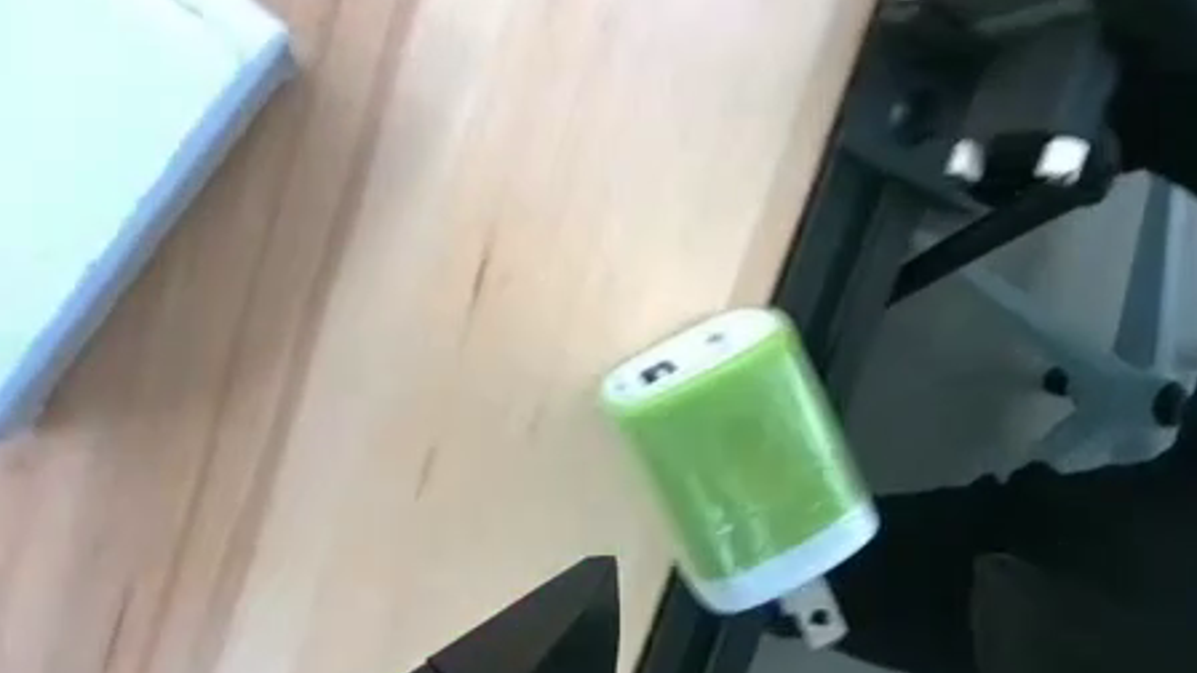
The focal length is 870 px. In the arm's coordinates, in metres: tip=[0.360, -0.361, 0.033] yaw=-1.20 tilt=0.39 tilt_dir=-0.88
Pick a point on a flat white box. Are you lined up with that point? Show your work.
Flat white box: pixel (22, 164)
Going straight down, the gripper lands at: (774, 561)
Offset right in the picture ~ -0.081 m
Offset up in the picture ~ 0.051 m
Picture right, in the arm's axes = (cos(yaw), sin(yaw)) = (cos(-1.20), sin(-1.20)) = (0.362, -0.932)
Picture up, in the arm's axes = (-sin(yaw), cos(yaw)) = (0.932, 0.362)
Move = offset right * picture right + offset up * picture up = -0.081 * (0.362, -0.932) + 0.051 * (0.932, 0.362) = (0.018, 0.094) m
Goal = tip + move = (0.360, -0.361) + (0.018, 0.094) = (0.378, -0.267) m
Distance to move = sqrt(0.018**2 + 0.094**2) = 0.096 m
Lined up (within 0.02 m)? 0.096 >= 0.02, so no
